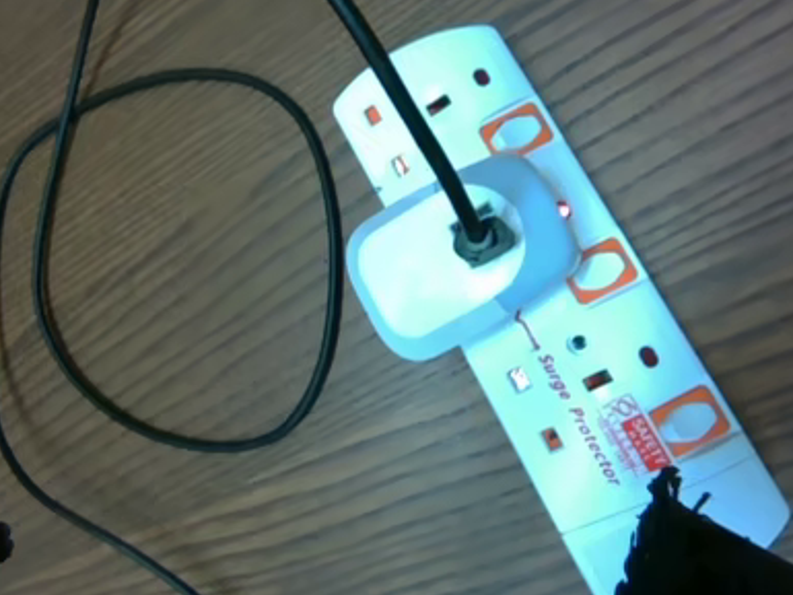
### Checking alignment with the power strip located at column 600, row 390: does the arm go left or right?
right

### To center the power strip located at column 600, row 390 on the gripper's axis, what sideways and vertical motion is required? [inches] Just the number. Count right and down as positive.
3.6, 1.9

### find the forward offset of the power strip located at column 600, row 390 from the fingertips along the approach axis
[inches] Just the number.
4.4

